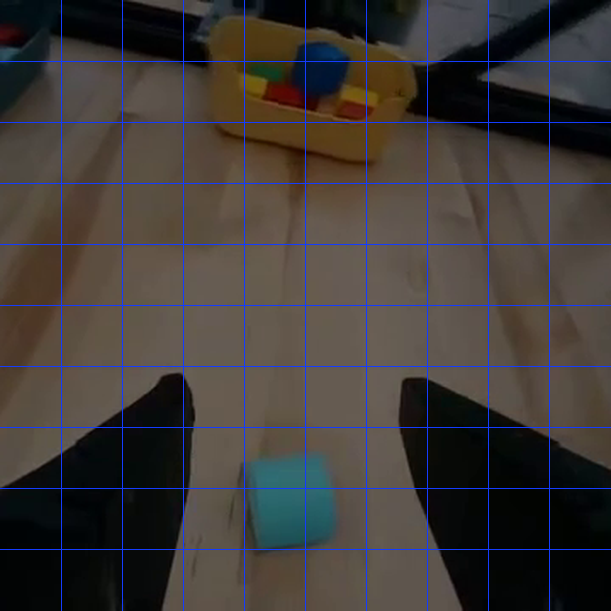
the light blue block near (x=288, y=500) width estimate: 3.3cm
